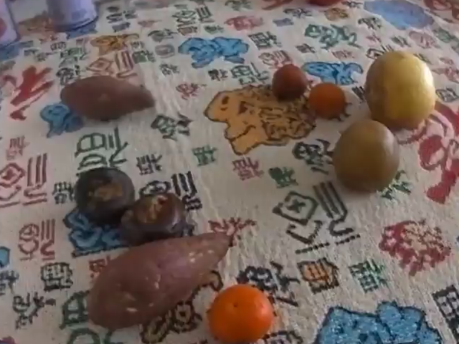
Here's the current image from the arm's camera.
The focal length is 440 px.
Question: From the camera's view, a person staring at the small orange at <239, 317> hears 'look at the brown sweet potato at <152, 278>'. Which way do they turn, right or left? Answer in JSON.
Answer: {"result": "left"}

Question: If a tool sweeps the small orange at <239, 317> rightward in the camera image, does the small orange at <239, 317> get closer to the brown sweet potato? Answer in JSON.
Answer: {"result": "no"}

